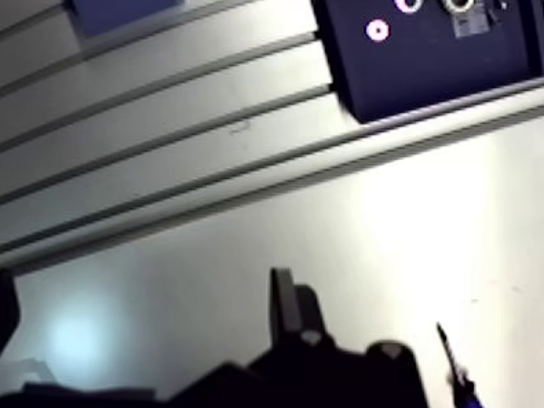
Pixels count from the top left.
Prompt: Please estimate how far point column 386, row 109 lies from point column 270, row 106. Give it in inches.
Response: The distance is about 4.1 in.

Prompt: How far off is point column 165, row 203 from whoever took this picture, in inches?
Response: Estimated at 19.7 in.

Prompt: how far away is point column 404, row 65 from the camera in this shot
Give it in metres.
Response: I'd say 0.458 m.

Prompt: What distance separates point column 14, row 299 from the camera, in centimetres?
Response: Maybe 16.1 cm.

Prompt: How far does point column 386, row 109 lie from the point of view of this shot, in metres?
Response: 0.466 m or so.

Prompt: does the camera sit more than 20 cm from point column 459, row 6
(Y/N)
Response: Y.

